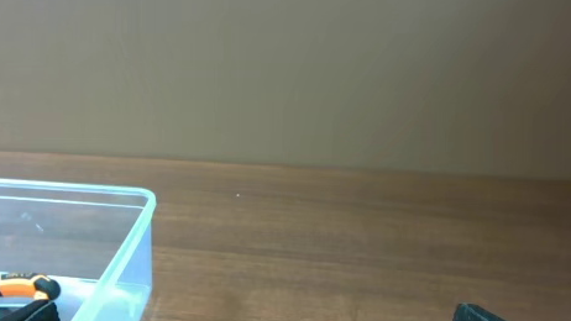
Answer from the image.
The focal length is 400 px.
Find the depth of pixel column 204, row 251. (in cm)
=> 42.0
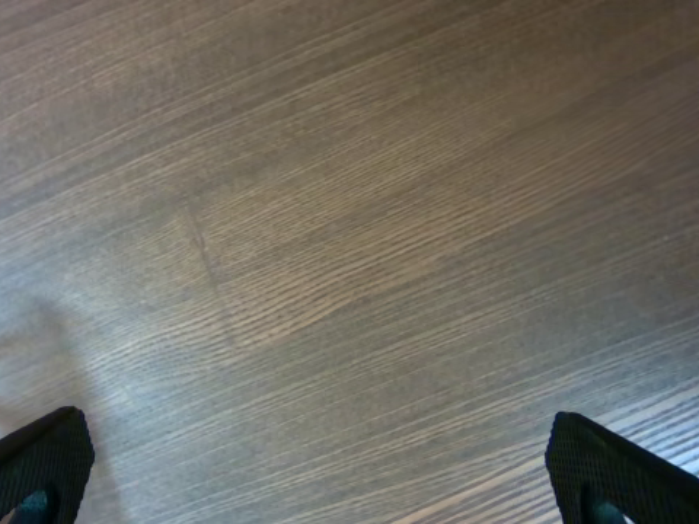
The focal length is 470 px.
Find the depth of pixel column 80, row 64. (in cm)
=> 31.5
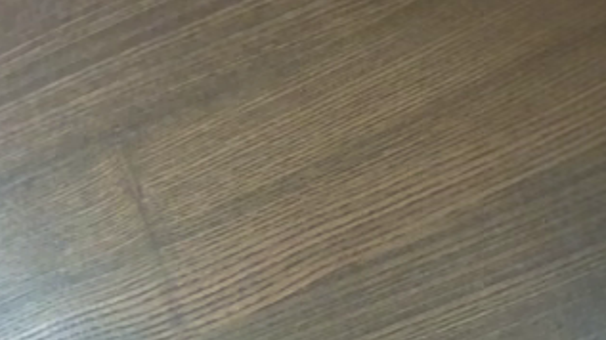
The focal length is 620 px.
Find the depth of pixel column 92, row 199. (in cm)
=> 29.8
